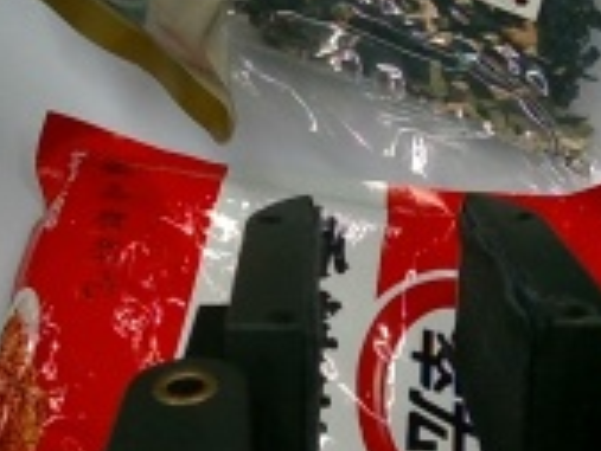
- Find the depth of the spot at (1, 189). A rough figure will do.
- 27 cm
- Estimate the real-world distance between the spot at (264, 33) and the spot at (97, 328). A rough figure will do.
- 14 cm
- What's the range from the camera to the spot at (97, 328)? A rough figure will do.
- 23 cm
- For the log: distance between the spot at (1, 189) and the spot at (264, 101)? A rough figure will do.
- 10 cm
